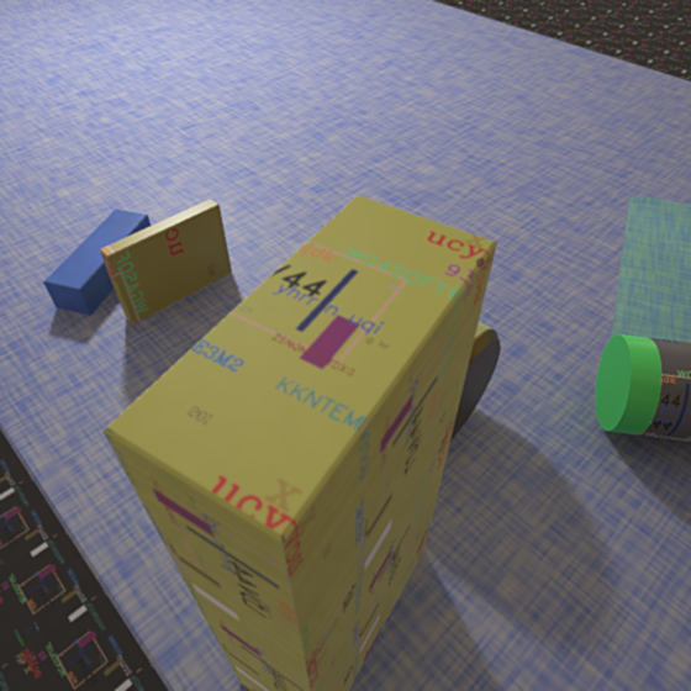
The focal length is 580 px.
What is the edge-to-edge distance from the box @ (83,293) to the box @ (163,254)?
about 2.4 cm
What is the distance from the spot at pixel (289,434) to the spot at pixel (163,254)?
about 29.9 cm
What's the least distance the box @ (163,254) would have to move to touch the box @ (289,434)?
about 19.8 cm
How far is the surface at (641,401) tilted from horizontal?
about 59 deg
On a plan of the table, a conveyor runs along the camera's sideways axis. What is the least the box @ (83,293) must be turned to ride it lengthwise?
about 74 deg
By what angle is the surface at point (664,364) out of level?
about 14 deg
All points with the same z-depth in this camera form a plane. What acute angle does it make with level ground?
about 43 deg
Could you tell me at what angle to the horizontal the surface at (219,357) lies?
about 0 deg
